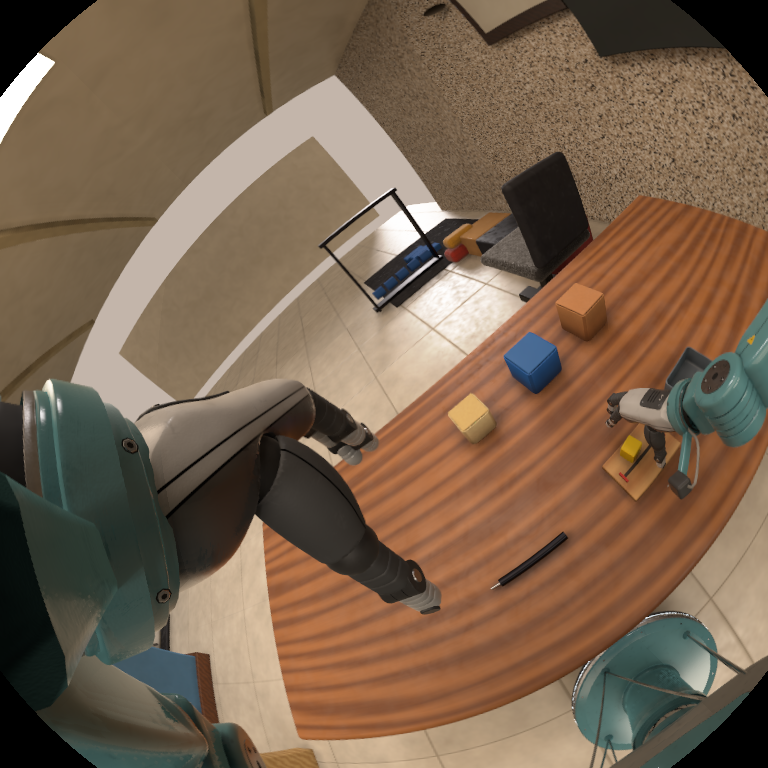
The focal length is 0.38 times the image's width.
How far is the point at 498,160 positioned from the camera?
219.8cm

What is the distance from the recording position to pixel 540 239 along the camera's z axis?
0.974 meters

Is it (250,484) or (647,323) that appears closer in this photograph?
(250,484)

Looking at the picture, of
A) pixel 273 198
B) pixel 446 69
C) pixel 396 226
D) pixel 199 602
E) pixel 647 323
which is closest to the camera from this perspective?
pixel 647 323

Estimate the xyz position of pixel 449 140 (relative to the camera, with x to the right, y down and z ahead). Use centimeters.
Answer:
(76.7, -285.3, 247.7)

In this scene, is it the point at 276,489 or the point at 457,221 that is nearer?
the point at 276,489

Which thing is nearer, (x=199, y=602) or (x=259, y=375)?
(x=199, y=602)

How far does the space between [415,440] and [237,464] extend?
641 mm

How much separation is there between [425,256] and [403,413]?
2.537 meters

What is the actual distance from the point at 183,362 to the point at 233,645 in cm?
818.7

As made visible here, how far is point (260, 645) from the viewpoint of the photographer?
48.84 inches

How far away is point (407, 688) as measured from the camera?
0.305 meters

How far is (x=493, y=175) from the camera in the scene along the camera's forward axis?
247.0 centimetres

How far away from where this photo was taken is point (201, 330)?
707.2 centimetres

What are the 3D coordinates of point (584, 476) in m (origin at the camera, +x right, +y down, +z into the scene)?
(0.341, 0.157, 0.392)

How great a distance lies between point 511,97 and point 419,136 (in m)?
1.805

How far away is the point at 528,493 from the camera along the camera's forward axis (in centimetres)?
44.2

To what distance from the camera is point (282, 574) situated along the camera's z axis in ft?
2.112

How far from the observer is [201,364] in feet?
24.740

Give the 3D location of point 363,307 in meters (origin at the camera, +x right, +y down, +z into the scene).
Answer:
(-0.246, -0.919, 3.382)

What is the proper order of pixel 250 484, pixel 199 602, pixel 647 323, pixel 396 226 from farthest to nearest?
1. pixel 396 226
2. pixel 199 602
3. pixel 647 323
4. pixel 250 484

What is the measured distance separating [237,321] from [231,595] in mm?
7262

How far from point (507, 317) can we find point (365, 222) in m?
6.769
